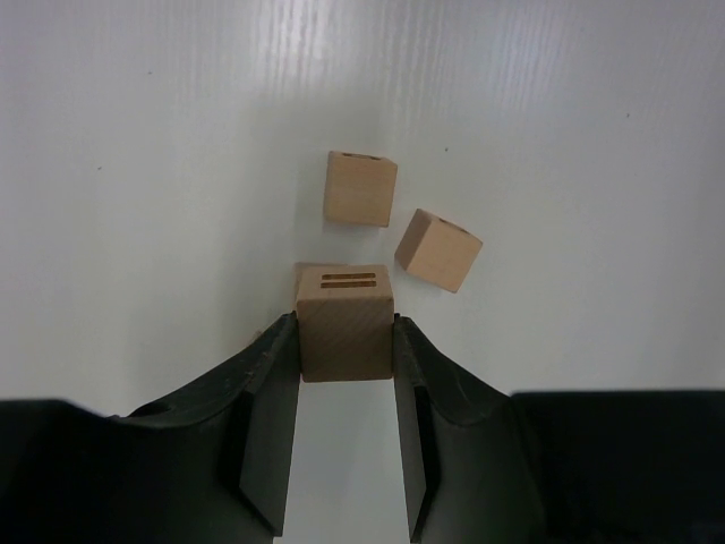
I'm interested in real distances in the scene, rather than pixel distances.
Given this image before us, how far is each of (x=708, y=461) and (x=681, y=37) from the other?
26.9 centimetres

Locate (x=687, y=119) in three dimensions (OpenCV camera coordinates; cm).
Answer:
(17.2, -8.2, 23.7)

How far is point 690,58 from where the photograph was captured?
226 mm

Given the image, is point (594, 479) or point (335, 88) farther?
point (335, 88)

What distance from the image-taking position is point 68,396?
24.6 centimetres

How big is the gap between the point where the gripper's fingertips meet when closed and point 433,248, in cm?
8.0

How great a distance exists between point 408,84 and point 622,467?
21.1 cm

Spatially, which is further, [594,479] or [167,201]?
[167,201]

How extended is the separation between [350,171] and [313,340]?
8.7 cm

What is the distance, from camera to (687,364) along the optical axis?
29.4cm

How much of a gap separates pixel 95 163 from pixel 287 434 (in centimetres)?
16.8

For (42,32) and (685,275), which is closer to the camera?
(42,32)

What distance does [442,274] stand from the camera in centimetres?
21.8

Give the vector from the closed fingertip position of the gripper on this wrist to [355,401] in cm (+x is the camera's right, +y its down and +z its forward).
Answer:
(0.0, 6.0, 12.2)

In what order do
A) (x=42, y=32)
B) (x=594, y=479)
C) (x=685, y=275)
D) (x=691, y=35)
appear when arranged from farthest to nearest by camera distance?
(x=685, y=275)
(x=691, y=35)
(x=42, y=32)
(x=594, y=479)

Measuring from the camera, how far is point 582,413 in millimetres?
33

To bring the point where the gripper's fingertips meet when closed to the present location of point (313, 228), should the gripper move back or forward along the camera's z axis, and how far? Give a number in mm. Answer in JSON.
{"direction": "forward", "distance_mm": 82}

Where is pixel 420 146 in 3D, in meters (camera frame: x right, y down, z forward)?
(0.027, -0.064, 0.224)

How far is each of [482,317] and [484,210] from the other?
65 mm

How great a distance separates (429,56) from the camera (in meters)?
0.210

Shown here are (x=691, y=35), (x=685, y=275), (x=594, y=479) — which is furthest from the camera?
(x=685, y=275)

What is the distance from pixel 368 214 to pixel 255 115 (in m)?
0.072

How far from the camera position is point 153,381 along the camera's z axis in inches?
9.80

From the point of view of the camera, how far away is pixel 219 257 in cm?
23.0

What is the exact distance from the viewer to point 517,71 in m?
0.218

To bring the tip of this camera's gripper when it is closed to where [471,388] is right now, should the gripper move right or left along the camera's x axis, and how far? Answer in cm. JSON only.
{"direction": "right", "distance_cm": 2.7}

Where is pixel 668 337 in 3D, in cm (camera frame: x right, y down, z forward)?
(19.5, 4.2, 28.4)
